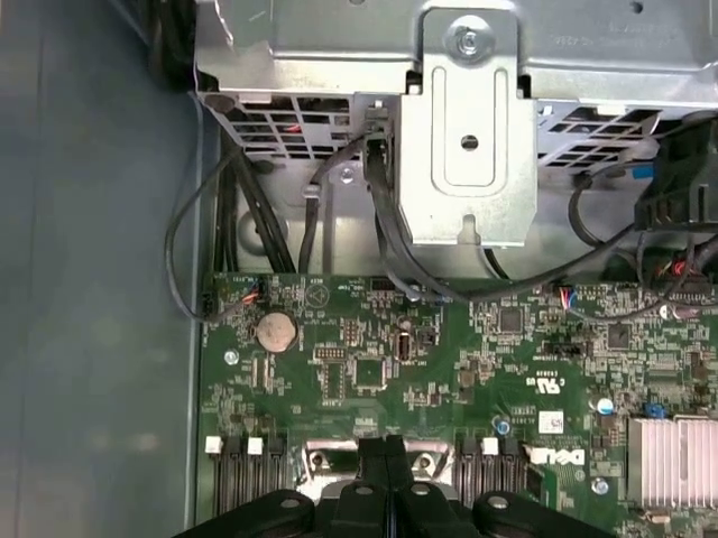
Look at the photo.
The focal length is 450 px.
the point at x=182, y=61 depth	16.7 centimetres
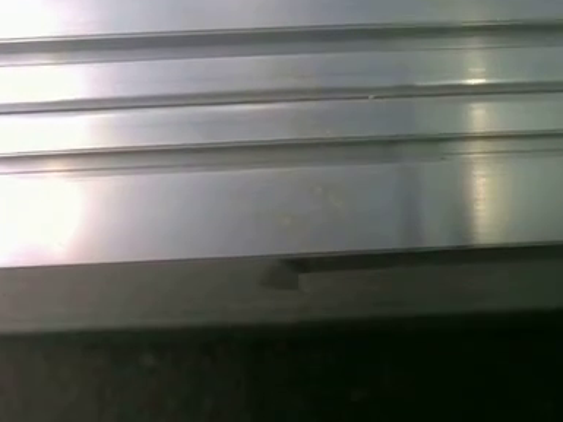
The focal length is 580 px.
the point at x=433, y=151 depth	21.2 centimetres
